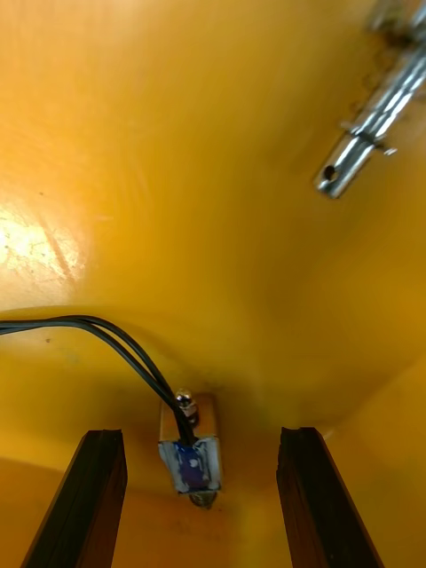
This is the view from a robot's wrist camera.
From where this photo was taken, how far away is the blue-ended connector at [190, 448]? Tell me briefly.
Looks like 8.9 centimetres.

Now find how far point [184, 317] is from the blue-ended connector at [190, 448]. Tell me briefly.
About 3.5 centimetres apart.

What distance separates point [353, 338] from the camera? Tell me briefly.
8.9 centimetres from the camera.

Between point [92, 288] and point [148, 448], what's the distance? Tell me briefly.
6.5 centimetres

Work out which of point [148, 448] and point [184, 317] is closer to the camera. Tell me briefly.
Looks like point [184, 317].

